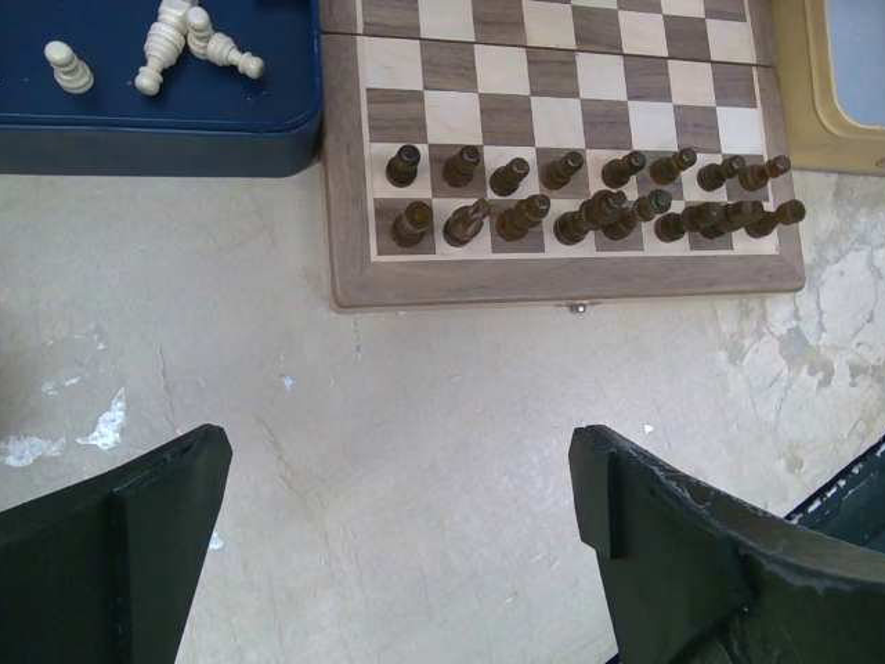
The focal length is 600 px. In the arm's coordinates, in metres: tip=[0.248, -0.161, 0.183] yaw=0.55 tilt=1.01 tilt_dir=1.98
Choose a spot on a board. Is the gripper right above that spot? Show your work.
Board: at (439, 96)
Going straight down, the gripper lands at: (347, 435)
Gap right in the picture ~ 0.040 m
Gap up in the picture ~ 0.180 m
Picture right, in the arm's axes = (cos(yaw), sin(yaw)) = (cos(0.55), sin(0.55)) = (0.853, 0.523)
Picture up, in the arm's axes = (-sin(yaw), cos(yaw)) = (-0.523, 0.853)
Move = gap right * picture right + gap up * picture up = 0.040 * (0.853, 0.523) + 0.180 * (-0.523, 0.853) = (-0.060, 0.174) m
Target = tip + move = (0.248, -0.161) + (-0.060, 0.174) = (0.188, 0.013) m
Length of the move = sqrt((-0.060)**2 + 0.174**2) = 0.184 m
Lined up (within 0.02 m)? 0.184 >= 0.02, so no
